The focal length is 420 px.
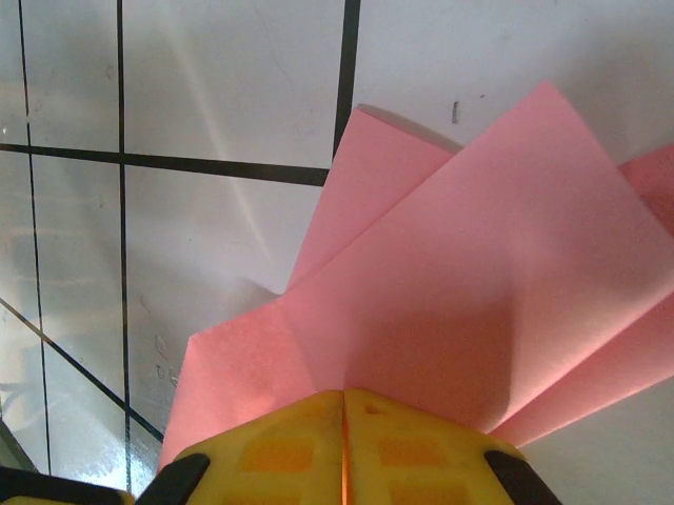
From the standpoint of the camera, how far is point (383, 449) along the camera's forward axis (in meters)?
0.07

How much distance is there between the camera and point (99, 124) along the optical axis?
6.25 inches

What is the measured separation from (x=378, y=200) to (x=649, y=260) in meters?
0.04

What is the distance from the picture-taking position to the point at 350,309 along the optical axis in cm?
8.7

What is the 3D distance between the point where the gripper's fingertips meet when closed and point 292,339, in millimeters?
21

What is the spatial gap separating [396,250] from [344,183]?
0.02 meters

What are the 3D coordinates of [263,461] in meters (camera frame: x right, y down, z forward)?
(-0.012, 0.033, 0.067)

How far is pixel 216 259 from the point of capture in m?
0.12

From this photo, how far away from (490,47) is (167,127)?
100 millimetres

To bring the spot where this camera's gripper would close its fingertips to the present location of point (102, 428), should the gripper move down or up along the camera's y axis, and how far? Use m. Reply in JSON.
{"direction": "down", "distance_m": 0.045}

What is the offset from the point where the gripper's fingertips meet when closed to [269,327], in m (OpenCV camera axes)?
(-0.019, -0.016, 0.013)

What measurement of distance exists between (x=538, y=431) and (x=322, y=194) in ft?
0.20

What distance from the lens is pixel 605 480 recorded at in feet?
0.21

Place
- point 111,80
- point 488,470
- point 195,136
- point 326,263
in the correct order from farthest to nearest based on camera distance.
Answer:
1. point 111,80
2. point 195,136
3. point 326,263
4. point 488,470

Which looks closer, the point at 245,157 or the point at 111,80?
the point at 245,157

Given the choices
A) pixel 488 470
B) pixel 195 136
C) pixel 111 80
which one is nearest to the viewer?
pixel 488 470

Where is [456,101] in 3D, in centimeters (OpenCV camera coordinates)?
(2.1, -2.7, 7.3)

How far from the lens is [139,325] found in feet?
0.51

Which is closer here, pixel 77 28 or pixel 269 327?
pixel 269 327

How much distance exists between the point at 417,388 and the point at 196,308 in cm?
7.9

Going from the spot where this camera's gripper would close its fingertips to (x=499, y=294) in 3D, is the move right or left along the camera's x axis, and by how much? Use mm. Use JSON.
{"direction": "right", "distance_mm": 24}

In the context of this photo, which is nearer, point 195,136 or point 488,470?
point 488,470

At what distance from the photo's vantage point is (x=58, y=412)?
0.745ft

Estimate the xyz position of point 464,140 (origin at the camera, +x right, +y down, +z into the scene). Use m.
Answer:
(0.023, -0.020, 0.073)

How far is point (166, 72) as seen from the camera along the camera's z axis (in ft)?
0.42

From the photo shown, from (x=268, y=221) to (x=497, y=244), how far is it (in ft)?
0.19

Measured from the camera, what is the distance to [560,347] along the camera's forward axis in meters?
0.06
